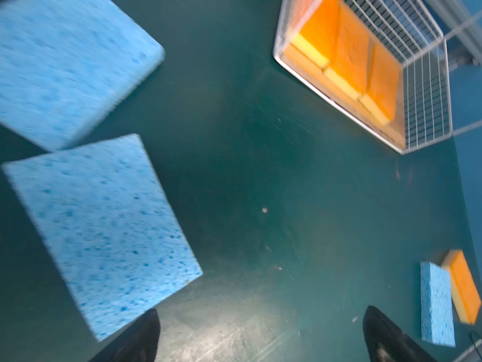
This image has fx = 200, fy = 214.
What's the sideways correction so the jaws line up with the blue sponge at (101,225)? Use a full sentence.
The left/right displacement of the blue sponge at (101,225) relative to the tool tip is 112 millimetres to the left.
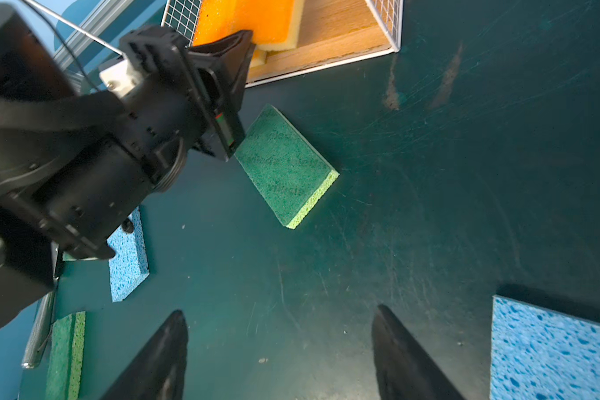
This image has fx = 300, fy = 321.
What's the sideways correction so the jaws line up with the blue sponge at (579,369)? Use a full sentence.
The left/right displacement of the blue sponge at (579,369) relative to the tool tip is 163 millimetres to the right.
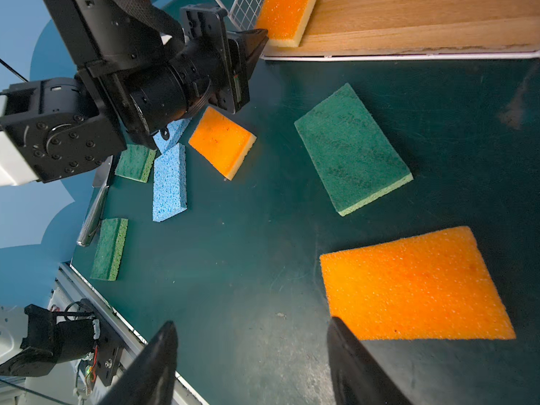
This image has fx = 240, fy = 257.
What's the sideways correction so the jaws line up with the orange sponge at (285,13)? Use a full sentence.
The left/right displacement of the orange sponge at (285,13) relative to the tool tip is 50 millimetres to the right.
